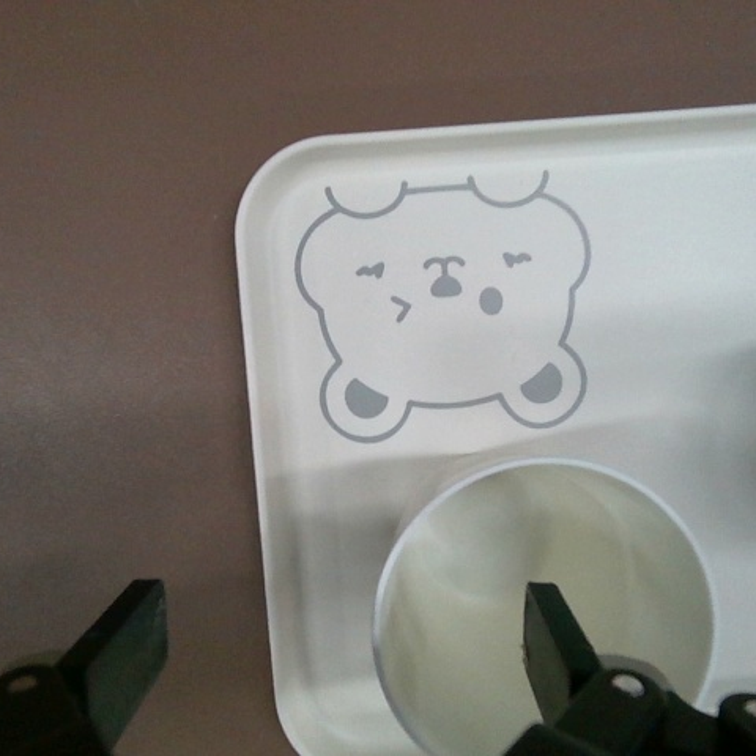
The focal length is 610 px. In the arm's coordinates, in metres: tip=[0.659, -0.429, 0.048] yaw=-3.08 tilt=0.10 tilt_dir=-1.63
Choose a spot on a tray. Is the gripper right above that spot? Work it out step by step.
Tray: at (693, 266)
Spot straight below the gripper: (352, 562)
Error right in the picture: about 0.124 m
Error up in the picture: about 0.103 m
Picture right, in the arm's axes = (cos(yaw), sin(yaw)) = (cos(-3.08), sin(-3.08)) = (-0.998, -0.062)
Picture up, in the arm's axes = (-sin(yaw), cos(yaw)) = (0.062, -0.998)
Move = error right * picture right + error up * picture up = 0.124 * (-0.998, -0.062) + 0.103 * (0.062, -0.998) = (-0.117, -0.110) m
New position = tip + move = (0.659, -0.429) + (-0.117, -0.110) = (0.542, -0.539) m
Length of the move = sqrt((-0.117)^2 + (-0.110)^2) = 0.161 m
Lined up (within 0.02 m)? 0.161 >= 0.02, so no
